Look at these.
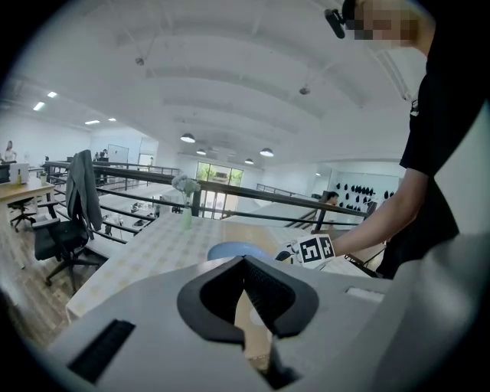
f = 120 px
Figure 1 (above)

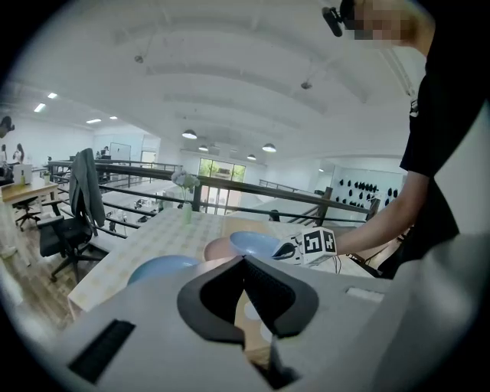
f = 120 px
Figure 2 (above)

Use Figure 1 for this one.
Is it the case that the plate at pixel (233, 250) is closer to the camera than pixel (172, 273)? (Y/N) N
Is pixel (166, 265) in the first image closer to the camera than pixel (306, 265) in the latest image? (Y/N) N
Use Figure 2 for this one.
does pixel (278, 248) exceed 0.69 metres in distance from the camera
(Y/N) N
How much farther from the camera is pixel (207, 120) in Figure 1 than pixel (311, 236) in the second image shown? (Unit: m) 3.358 metres
